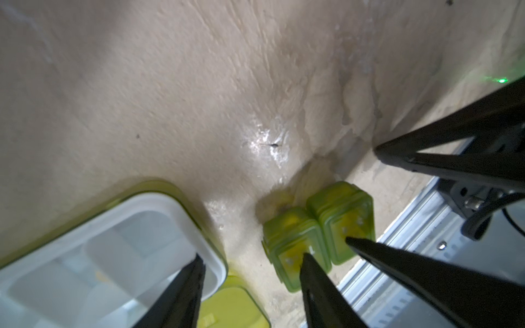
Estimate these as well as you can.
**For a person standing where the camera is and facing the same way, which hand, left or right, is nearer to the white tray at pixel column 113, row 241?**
left

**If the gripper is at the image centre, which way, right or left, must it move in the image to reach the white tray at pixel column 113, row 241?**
left

